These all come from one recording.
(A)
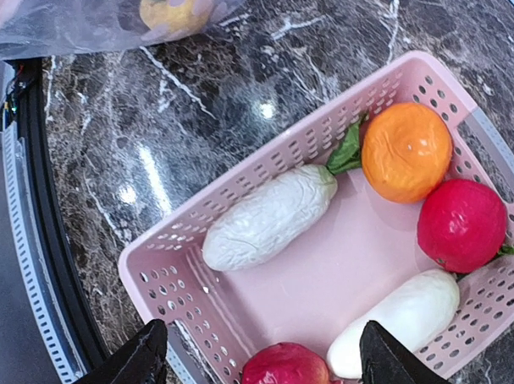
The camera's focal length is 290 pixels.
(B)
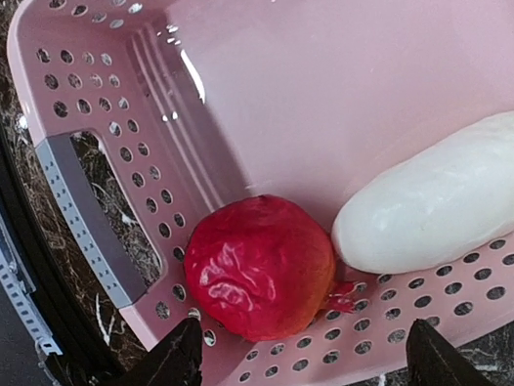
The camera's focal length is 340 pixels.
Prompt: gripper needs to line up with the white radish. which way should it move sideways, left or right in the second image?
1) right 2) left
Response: 1

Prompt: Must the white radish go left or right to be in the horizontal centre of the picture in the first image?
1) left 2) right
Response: 1

